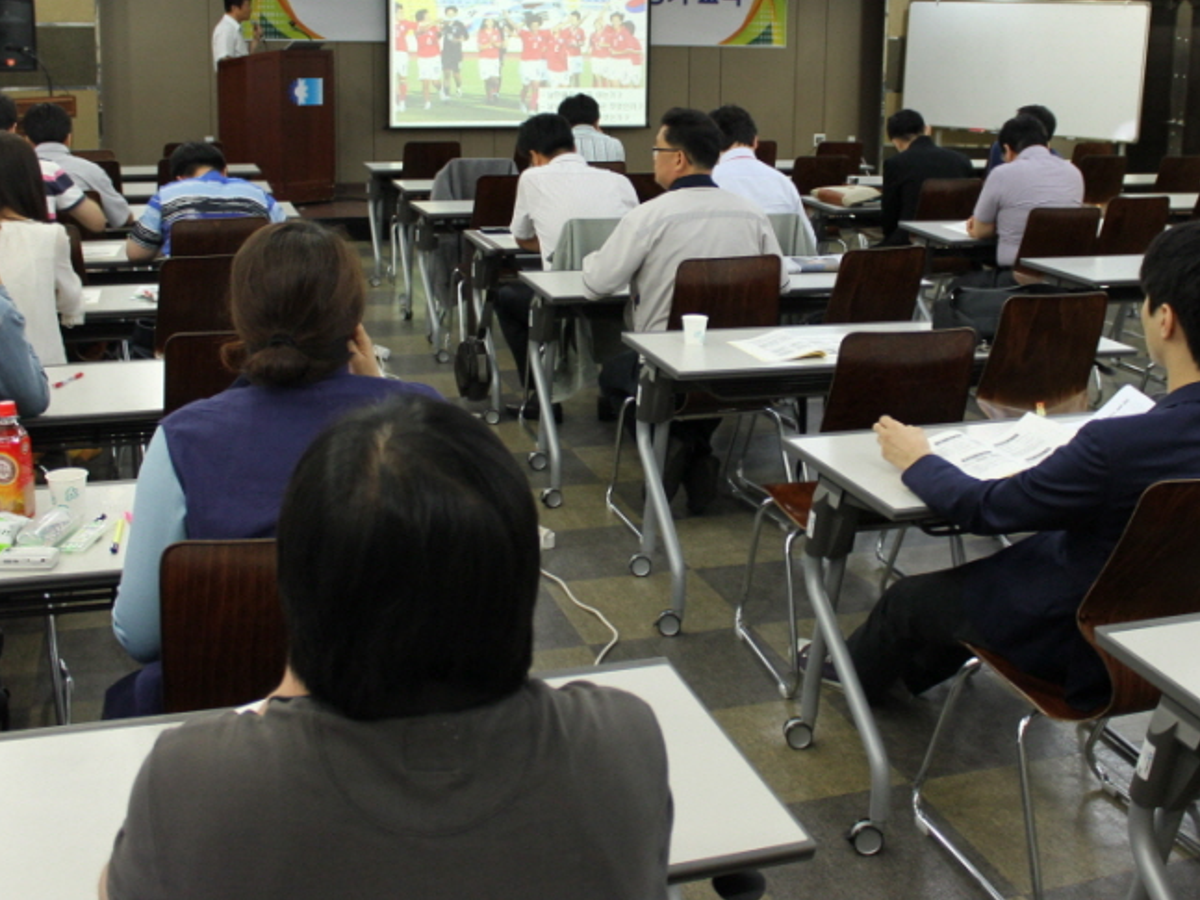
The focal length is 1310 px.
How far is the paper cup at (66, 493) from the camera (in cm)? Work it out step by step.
Opposite edges: (78, 467), (78, 519)
Physical size: about 10.0 cm
Size in pixels = 519 - 467 = 52 px
Distance = focal length * physical size / size in pixels = 1310 * 10.0 / 52 = 251.9 cm
